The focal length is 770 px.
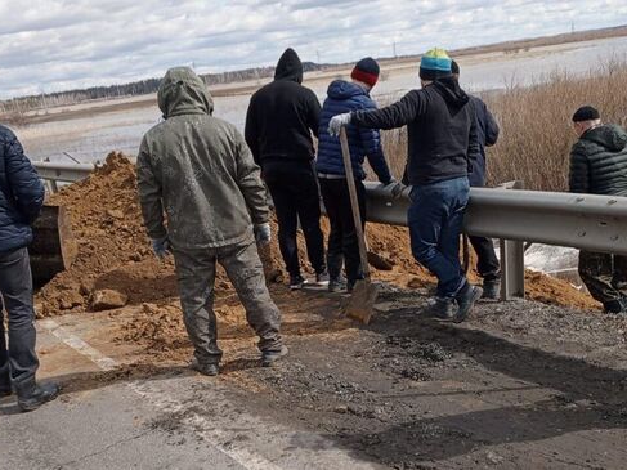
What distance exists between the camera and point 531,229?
5425mm

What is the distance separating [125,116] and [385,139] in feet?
150

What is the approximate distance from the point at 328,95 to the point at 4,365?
3.20 meters

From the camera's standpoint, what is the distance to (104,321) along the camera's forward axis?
21.9 feet

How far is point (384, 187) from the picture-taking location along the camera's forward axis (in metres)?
6.49

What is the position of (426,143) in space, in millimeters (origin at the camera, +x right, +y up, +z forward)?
(817, 659, 5502)

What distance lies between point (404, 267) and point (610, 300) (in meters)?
2.14

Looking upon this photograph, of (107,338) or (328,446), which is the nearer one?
(328,446)

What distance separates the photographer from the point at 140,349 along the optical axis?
5.77 meters

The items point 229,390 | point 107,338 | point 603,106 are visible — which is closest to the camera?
point 229,390

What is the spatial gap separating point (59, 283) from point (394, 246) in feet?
11.0

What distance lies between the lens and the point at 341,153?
20.7 ft

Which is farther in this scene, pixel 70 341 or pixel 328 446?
pixel 70 341

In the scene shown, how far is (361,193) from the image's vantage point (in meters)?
6.51

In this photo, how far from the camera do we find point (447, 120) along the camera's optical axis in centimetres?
549

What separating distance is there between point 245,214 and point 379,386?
1.42 meters

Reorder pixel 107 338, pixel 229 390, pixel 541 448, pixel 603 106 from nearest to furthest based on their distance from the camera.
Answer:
pixel 541 448 → pixel 229 390 → pixel 107 338 → pixel 603 106

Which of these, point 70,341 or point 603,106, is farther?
point 603,106

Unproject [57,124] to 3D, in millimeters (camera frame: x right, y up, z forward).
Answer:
(-19279, 8343, 58626)

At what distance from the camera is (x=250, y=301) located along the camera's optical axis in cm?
509

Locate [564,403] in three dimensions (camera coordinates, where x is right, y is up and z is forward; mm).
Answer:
(1332, -895, 4019)

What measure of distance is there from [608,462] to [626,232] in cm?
192

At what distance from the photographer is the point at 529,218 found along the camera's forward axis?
5441 millimetres
